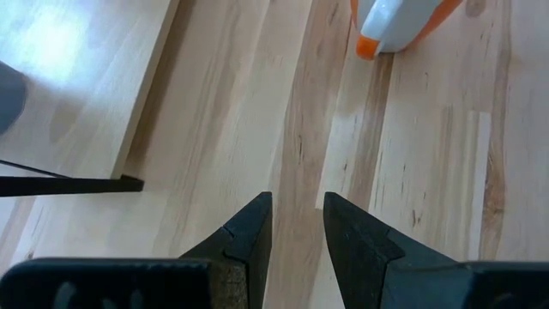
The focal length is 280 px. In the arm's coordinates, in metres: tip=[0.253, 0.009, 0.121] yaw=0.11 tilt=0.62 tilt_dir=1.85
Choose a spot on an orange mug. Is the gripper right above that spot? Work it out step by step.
Orange mug: at (395, 22)
Going straight down, the gripper lands at: (308, 219)
Offset right in the image: about 0.064 m
Offset up in the image: about 0.124 m
Image right, in the arm's axes = (cos(yaw), sin(yaw)) = (cos(0.11), sin(0.11)) = (0.994, 0.110)
Image up, in the arm's axes = (-sin(yaw), cos(yaw)) = (-0.110, 0.994)
Move = offset right * image right + offset up * image up = 0.064 * (0.994, 0.110) + 0.124 * (-0.110, 0.994) = (0.050, 0.130) m
New position = tip + move = (0.253, 0.009) + (0.050, 0.130) = (0.303, 0.139) m
Length of the move = sqrt(0.050^2 + 0.130^2) = 0.139 m
Lined up (within 0.02 m)? 0.139 >= 0.02, so no
